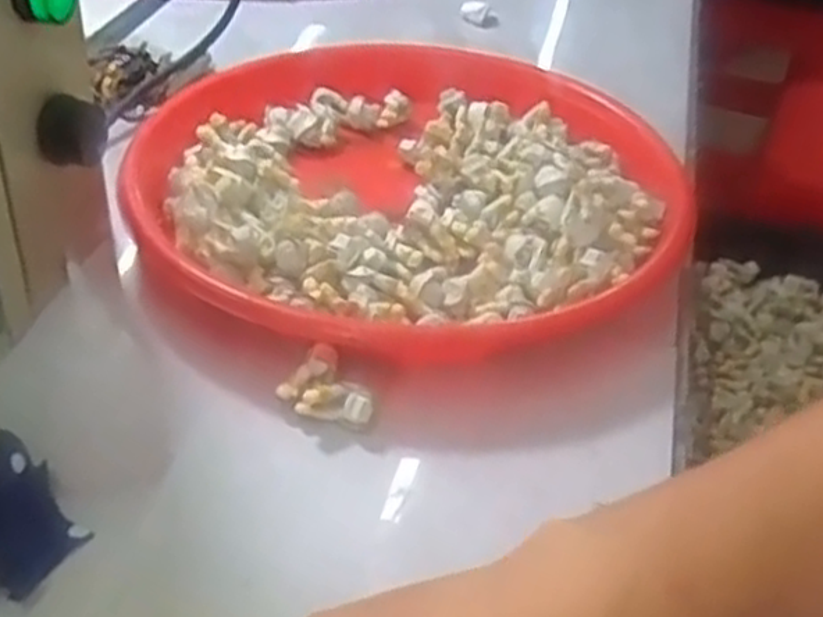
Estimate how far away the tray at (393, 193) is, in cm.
54.0
